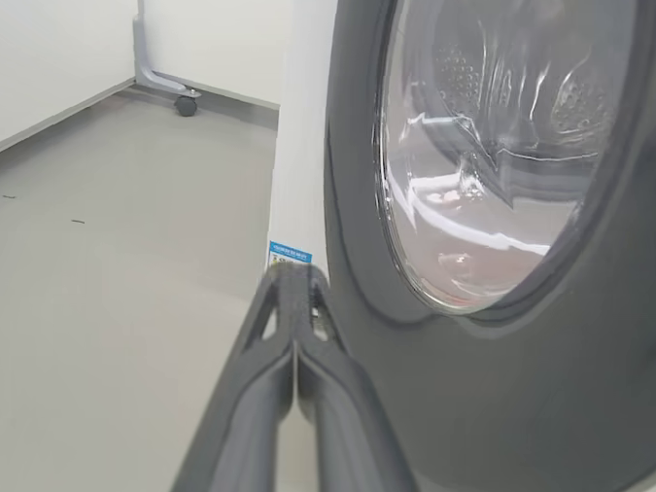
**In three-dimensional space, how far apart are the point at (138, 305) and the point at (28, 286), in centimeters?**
Roughly 14.4 centimeters.

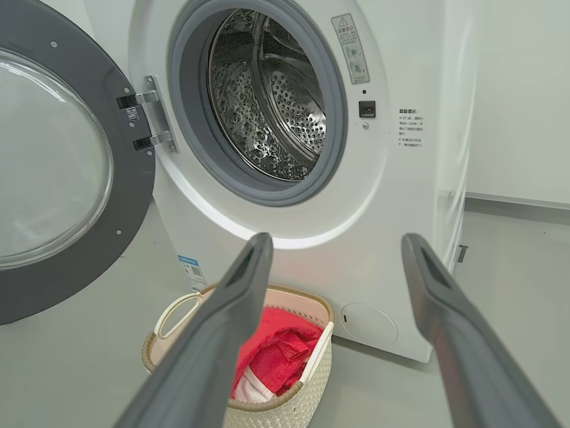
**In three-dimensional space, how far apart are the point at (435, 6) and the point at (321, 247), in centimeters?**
Roughly 33.2 centimeters.

